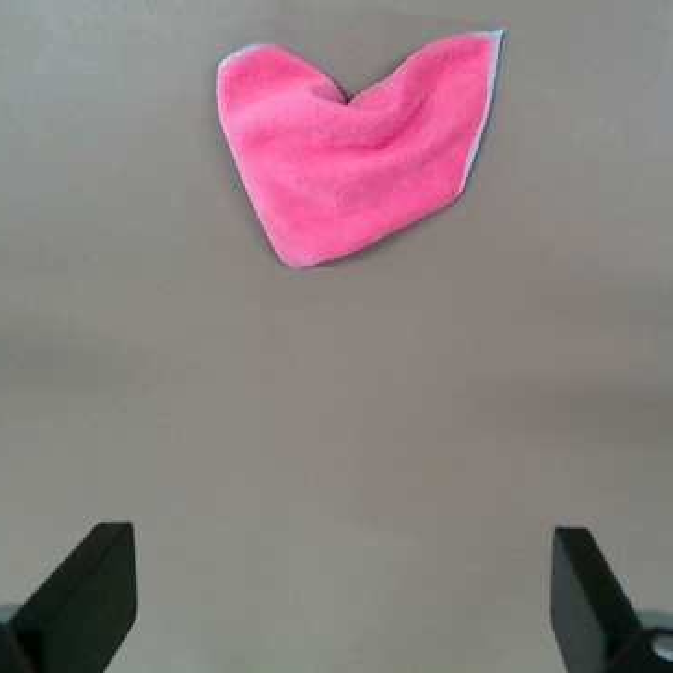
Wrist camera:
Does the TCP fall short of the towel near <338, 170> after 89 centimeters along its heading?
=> No.
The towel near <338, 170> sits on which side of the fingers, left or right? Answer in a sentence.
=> Aligning the TCP with the towel near <338, 170> requires a shift to the left.
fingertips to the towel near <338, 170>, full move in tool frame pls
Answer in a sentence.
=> The TCP reaches the towel near <338, 170> after a tool-frame translation of 3.0 centimeters left, 10.0 centimeters up and 38.7 centimeters forward.
